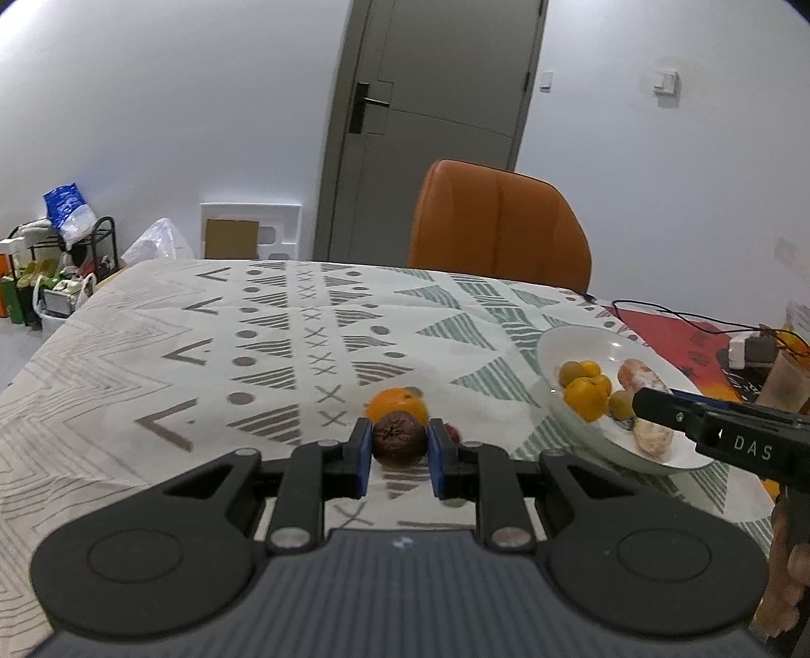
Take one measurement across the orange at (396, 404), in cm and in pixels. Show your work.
Actual size ≈ 3.7 cm
Edges: (368, 403), (426, 407)
Size in pixels = sqrt((426 - 368)^2 + (407 - 403)^2) = 58 px
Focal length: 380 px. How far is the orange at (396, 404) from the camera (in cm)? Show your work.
Distance = focal length * actual size / size in pixels = 380 * 3.7 / 58 = 24.2 cm
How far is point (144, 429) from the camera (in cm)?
19.7
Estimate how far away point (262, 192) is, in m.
1.474
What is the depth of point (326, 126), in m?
1.389
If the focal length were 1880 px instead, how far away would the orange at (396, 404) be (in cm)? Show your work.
Distance = focal length * actual size / size in pixels = 1880 * 3.7 / 58 = 119.9 cm
